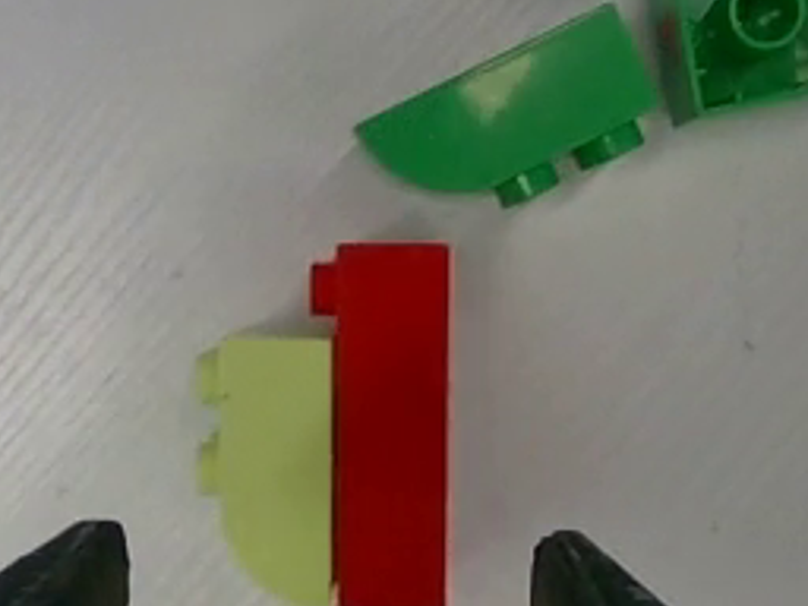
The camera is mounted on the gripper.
Input: If the photo were rotated 90 degrees clockwise, which would be further left: the red brick located at (389,424) or the green square brick located at (771,7)?
Output: The red brick
Input: If the green square brick located at (771,7) were nudged slightly to the left from the camera's view, would the green square brick located at (771,7) and the green curved brick located at (512,134) end up closer together or further apart?
Output: Closer together
Input: If the green curved brick located at (512,134) were moved to the other side of the red brick located at (389,424), which way would it travel in the picture, left or right?
Output: Left
Input: Viewing this image upside down (turned, not mirrored), which side of the lime brick located at (276,471) is the green square brick located at (771,7) on, left or right?
Output: Left
